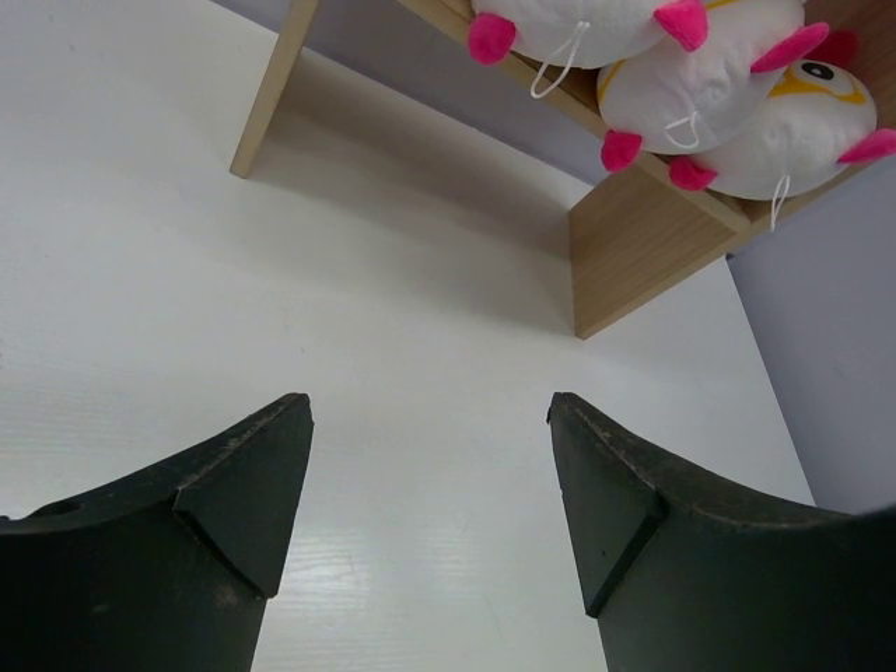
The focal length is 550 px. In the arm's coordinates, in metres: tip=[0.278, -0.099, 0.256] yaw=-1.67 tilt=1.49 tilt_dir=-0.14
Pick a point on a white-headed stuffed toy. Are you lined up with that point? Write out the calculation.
White-headed stuffed toy: at (570, 34)
Going straight down, the gripper lands at: (222, 568)
Offset right in the image ≈ 0.068 m
Offset up in the image ≈ 0.231 m
Image right, in the arm's axes = (cos(yaw), sin(yaw)) = (cos(-1.67), sin(-1.67)) = (-0.099, -0.995)
Image up, in the arm's axes = (-sin(yaw), cos(yaw)) = (0.995, -0.099)
Move = offset right · image right + offset up · image up = 0.068 · (-0.099, -0.995) + 0.231 · (0.995, -0.099) = (0.223, -0.091) m
Target = tip + move = (0.278, -0.099) + (0.223, -0.091) = (0.501, -0.190) m
Length of the move = √(0.223² + (-0.091)²) = 0.241 m
Lined up (within 0.02 m)? 0.241 ≥ 0.02, so no
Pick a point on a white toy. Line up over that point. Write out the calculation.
White toy: at (814, 126)
Going straight down, the gripper lands at: (222, 568)
Offset right in the image ≈ 0.252 m
Offset up in the image ≈ 0.247 m
Image right, in the arm's axes = (cos(yaw), sin(yaw)) = (cos(-1.67), sin(-1.67)) = (-0.099, -0.995)
Image up, in the arm's axes = (-sin(yaw), cos(yaw)) = (0.995, -0.099)
Move = offset right · image right + offset up · image up = 0.252 · (-0.099, -0.995) + 0.247 · (0.995, -0.099) = (0.221, -0.275) m
Target = tip + move = (0.278, -0.099) + (0.221, -0.275) = (0.499, -0.374) m
Length of the move = √(0.221² + (-0.275)²) = 0.353 m
Lined up before moving (within 0.02 m)? 0.353 ≥ 0.02, so no
